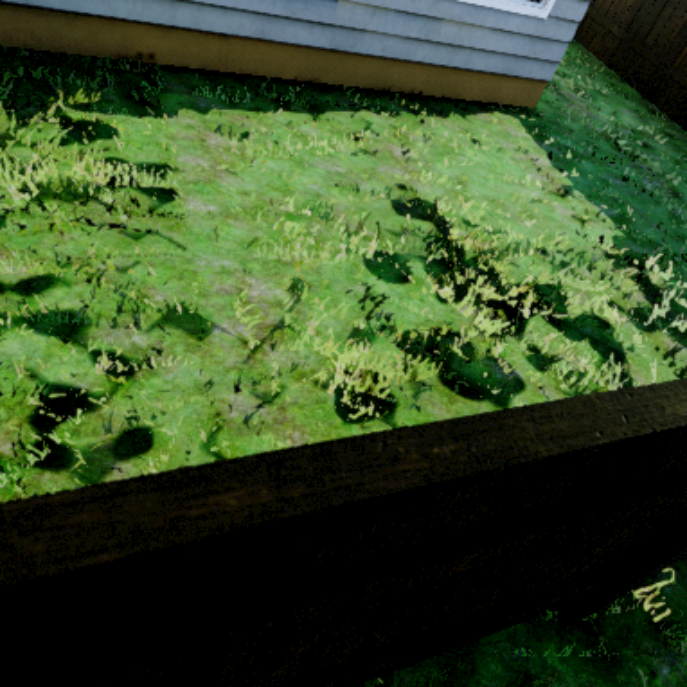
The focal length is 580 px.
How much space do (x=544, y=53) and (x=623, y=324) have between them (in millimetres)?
3780

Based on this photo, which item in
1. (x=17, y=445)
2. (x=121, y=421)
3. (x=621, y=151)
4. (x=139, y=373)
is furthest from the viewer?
(x=621, y=151)

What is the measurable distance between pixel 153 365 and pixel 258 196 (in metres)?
1.81

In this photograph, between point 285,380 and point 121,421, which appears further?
point 285,380

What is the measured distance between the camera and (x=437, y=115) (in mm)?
6330

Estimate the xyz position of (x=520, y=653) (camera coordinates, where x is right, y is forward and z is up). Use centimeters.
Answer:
(85, 284, -144)

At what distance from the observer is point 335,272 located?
13.8 feet

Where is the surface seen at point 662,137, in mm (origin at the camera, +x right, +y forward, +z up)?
(4652, 7753, 3006)

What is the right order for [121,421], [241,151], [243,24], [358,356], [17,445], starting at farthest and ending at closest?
[243,24] > [241,151] > [358,356] > [121,421] > [17,445]

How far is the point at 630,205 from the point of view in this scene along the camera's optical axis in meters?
6.09

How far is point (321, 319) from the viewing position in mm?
3656

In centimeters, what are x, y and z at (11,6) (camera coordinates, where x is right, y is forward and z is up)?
(-273, 470, 281)

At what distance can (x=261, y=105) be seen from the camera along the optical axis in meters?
5.49

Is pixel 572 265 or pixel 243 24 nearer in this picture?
pixel 572 265

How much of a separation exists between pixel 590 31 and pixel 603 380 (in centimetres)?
843

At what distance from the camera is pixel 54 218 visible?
3.75 metres

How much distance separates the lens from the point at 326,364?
3652 millimetres

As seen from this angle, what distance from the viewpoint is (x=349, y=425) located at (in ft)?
11.2

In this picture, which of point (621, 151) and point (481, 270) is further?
point (621, 151)

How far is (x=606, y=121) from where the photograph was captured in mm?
7600

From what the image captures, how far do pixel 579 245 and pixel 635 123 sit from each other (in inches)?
157

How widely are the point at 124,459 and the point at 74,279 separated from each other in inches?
50.0

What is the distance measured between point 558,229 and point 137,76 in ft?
13.9
